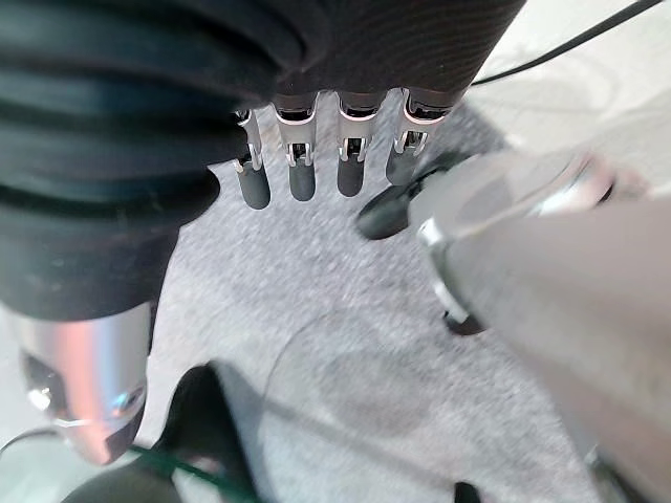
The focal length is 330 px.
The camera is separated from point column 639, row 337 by 3.1 inches.
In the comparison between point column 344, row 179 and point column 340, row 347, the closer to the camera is point column 344, row 179.
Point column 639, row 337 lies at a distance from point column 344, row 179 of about 4.9 inches.
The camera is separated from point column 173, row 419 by 25.7 inches.
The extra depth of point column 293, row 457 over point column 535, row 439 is 5.4 inches.
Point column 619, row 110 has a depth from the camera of 18.8 inches.
